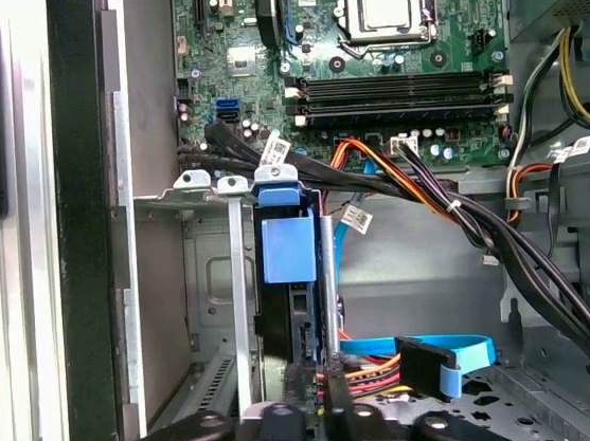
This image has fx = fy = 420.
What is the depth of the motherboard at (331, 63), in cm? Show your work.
Real span ≈ 24.3 cm
Edge pixels: (176, 63), (505, 63)
Span in pixels = 505 − 176 = 329 px
Depth = focal length × real span / span in pixels = 420 × 24.3 / 329 = 31.0 cm
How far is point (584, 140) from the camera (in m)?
0.234
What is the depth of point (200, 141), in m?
0.309
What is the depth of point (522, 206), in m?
0.276
